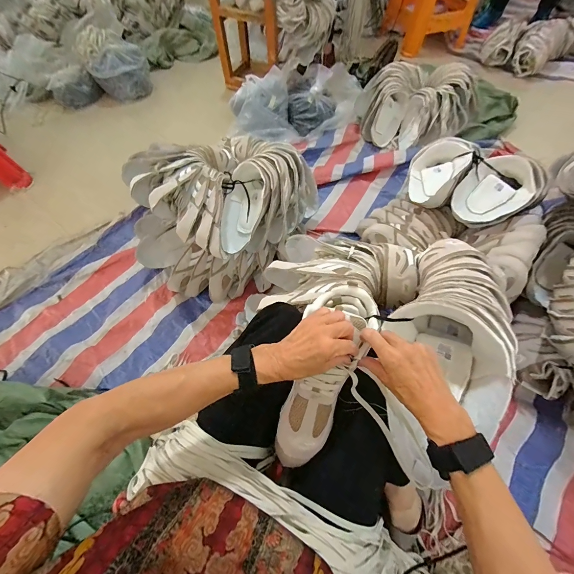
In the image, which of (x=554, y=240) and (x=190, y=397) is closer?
(x=190, y=397)

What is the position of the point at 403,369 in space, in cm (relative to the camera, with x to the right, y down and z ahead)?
(13.3, 9.3, 31.1)

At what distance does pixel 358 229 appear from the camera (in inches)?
35.91

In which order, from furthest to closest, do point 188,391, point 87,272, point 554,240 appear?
point 87,272 → point 554,240 → point 188,391

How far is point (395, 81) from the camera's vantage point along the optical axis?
1.07 m

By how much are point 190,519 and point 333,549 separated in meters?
0.17

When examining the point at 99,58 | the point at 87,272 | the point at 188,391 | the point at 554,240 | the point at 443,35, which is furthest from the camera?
the point at 443,35

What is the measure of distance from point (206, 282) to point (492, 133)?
4.245 feet

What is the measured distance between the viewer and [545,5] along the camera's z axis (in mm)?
1398

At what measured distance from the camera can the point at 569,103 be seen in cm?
131.4

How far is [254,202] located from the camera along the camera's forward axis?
774 mm

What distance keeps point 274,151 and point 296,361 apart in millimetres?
637

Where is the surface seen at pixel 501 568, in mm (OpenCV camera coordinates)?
(172, 226, 219)

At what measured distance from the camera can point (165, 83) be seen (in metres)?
1.40

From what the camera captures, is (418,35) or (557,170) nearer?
(557,170)

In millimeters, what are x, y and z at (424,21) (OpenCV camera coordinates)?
(706, -1363, 1408)

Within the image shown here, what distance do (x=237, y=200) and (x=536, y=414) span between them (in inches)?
36.71

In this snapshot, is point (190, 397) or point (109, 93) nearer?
point (190, 397)

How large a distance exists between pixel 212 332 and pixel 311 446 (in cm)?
49.5

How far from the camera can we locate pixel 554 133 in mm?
1390

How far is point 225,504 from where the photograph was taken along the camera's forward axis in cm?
30.7

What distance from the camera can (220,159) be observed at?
853 millimetres

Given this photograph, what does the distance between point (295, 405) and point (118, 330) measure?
2.163 feet
